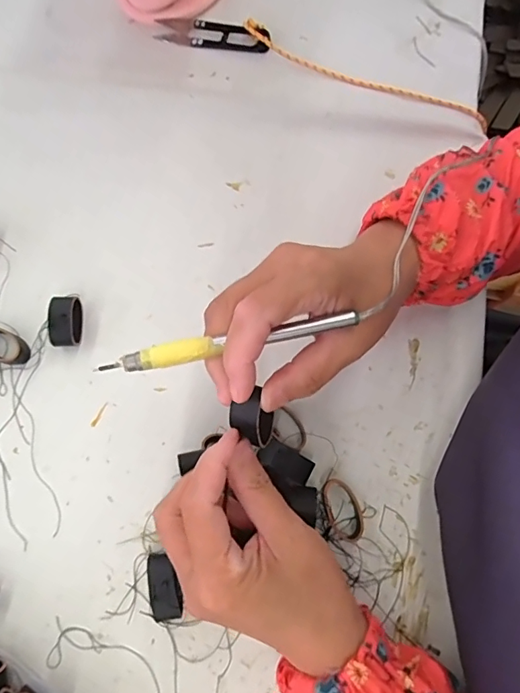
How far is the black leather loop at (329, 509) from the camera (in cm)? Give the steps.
Endpoints: (336, 478), (346, 540)
Actual size: about 4.4 cm
Size in the image = sqrt((346 - 336)^2 + (540 - 478)^2) = 63 px
Focal length: about 480 px
Depth = focal length * actual size / size in the image = 480 * 4.4 / 63 = 33.5 cm
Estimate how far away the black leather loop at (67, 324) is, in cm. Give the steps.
Endpoints: (65, 296), (64, 347)
Actual size: about 3.8 cm
Size in the image = sqrt((65 - 64)^2 + (347 - 296)^2) = 51 px
Depth = focal length * actual size / size in the image = 480 * 3.8 / 51 = 35.8 cm
